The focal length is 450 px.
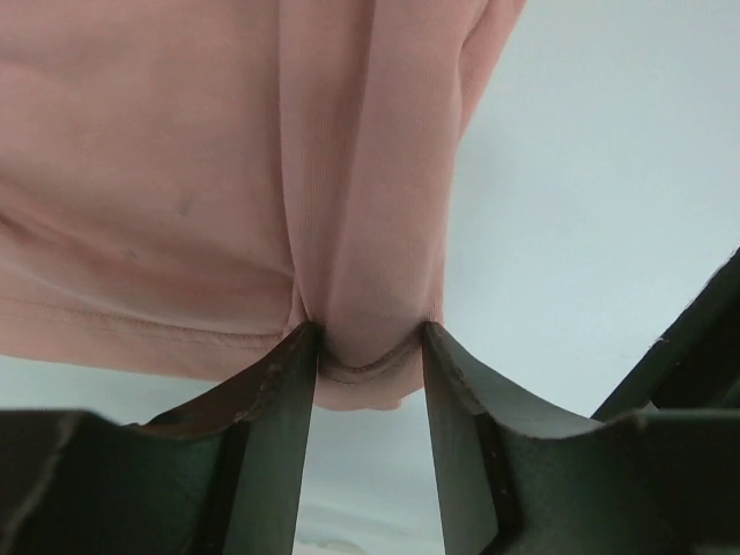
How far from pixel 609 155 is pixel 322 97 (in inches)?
3.31

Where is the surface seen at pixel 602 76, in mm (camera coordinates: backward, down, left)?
(-118, -53, -62)

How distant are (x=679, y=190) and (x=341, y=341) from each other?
0.113m

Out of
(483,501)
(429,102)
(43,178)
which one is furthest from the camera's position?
(43,178)

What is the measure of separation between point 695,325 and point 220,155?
172 mm

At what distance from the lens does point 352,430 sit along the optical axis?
0.625 feet

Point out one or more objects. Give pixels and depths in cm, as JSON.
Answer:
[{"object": "hem", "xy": [363, 391], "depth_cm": 15.3}]

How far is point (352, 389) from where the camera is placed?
0.152 m

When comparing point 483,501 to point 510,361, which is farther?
point 510,361

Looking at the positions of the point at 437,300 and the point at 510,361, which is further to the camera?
the point at 510,361

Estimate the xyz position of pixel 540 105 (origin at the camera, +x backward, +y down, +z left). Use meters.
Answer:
(-0.122, -0.047, -0.046)

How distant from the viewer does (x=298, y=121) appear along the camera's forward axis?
0.390ft

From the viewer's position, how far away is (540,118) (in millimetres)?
124

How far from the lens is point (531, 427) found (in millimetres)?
64

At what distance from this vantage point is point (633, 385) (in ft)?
0.579

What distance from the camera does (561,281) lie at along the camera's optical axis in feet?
0.496

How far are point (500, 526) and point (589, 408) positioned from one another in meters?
0.141

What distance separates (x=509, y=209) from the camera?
0.453ft
